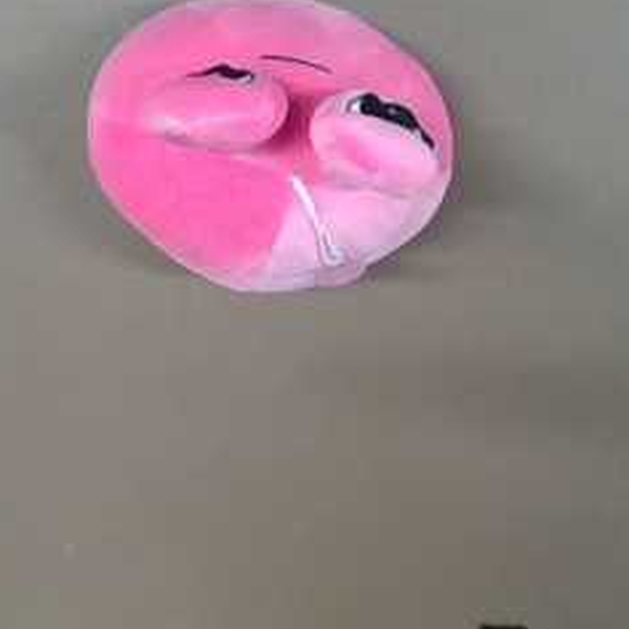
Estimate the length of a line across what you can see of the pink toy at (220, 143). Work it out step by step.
Real size ≈ 19.1 cm
Edges: (89, 143), (454, 143)
Size in pixels = 454 - 89 = 365 px
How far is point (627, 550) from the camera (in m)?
0.652
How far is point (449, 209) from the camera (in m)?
0.603
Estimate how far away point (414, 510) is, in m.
0.652
